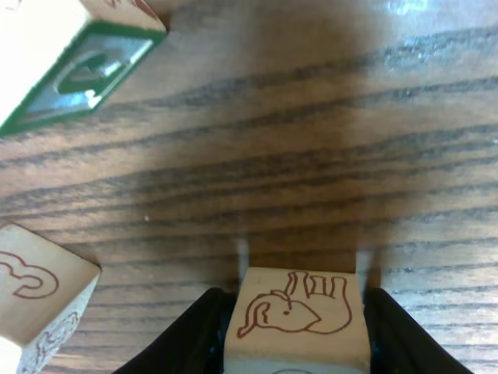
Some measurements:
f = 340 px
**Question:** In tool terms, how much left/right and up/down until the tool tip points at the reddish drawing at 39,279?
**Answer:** 6.4 cm to the left, 1.2 cm up

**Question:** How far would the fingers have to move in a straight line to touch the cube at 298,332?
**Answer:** Roughly 2.3 cm

